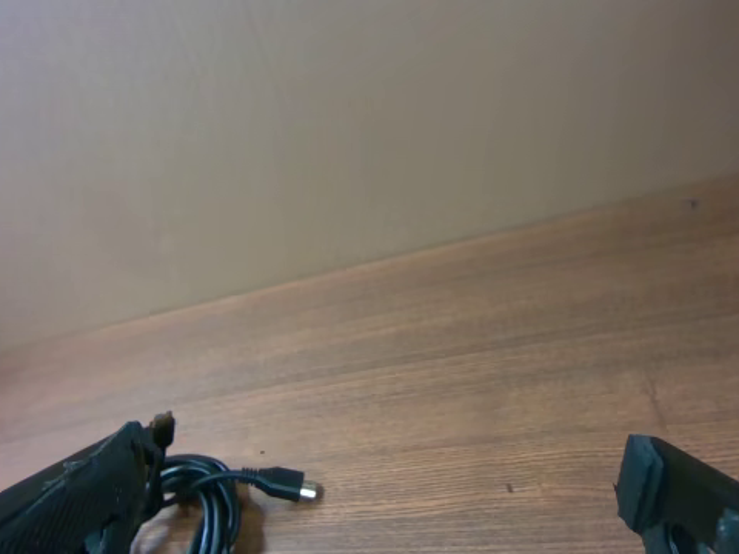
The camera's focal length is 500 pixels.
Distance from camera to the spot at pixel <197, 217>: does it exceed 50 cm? yes
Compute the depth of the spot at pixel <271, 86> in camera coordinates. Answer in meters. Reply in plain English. Along the camera's viewing axis, the spot at pixel <271, 86> is 0.575 m out.
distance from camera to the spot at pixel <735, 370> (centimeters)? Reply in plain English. The camera is separated from the spot at pixel <735, 370> by 30.6 cm.
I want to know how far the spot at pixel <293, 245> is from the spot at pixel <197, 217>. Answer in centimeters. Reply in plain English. As the crow flies, the spot at pixel <293, 245> to the spot at pixel <197, 217> is 13.3 cm.
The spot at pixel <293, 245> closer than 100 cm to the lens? yes
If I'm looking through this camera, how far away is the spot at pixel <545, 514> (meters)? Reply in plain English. The camera is separated from the spot at pixel <545, 514> by 0.268 m.
